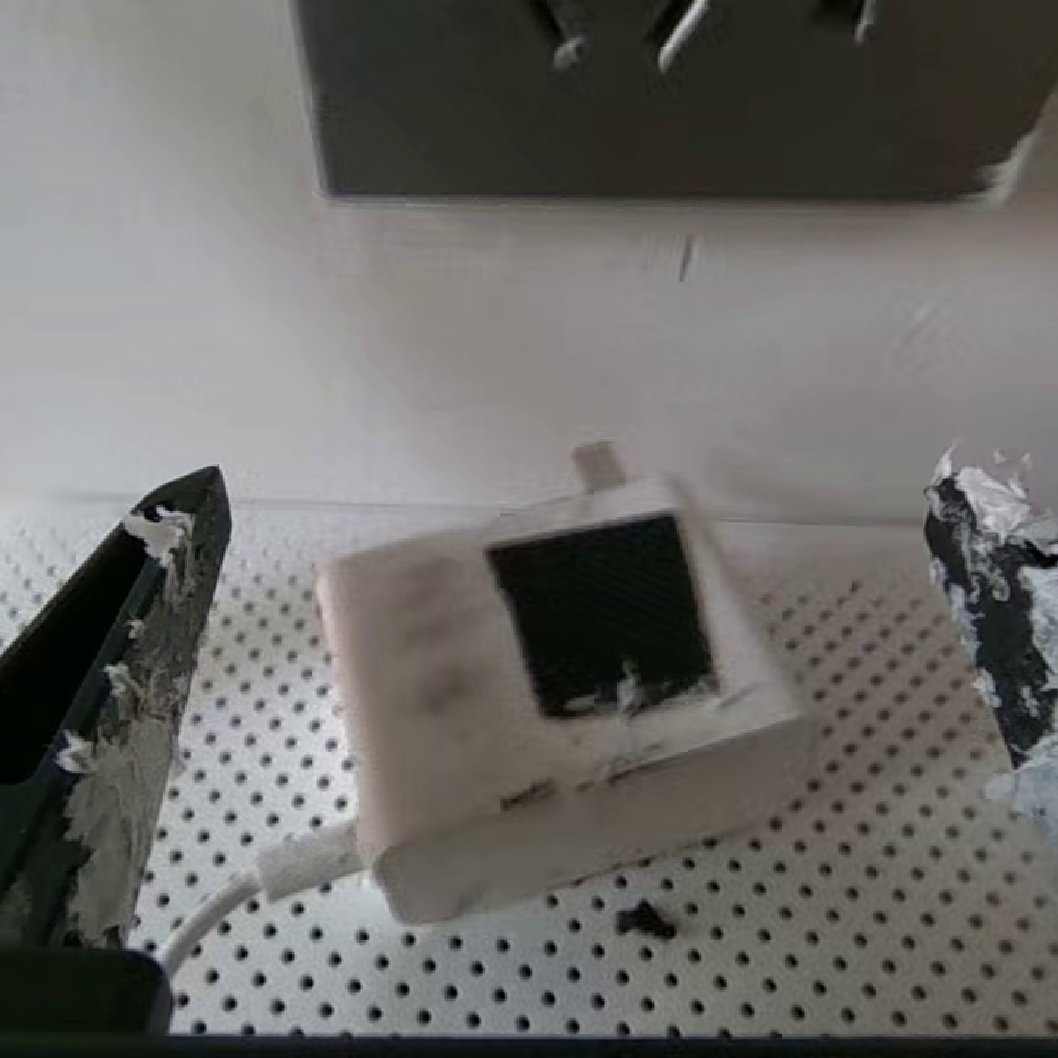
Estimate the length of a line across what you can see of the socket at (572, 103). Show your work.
Actual size ≈ 9.2 cm
Endpoints: (310, 103), (1049, 103)
Size in the image = 1049 − 310 = 739 px
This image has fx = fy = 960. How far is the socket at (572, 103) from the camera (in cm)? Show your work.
Distance = focal length × actual size / size in the image = 960 × 9.2 / 739 = 12.0 cm
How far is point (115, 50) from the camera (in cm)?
12.4
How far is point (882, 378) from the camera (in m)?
0.158
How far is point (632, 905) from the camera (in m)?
0.130
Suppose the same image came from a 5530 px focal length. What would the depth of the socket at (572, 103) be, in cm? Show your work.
Distance = focal length × actual size / size in the image = 5530 × 9.2 / 739 = 68.8 cm
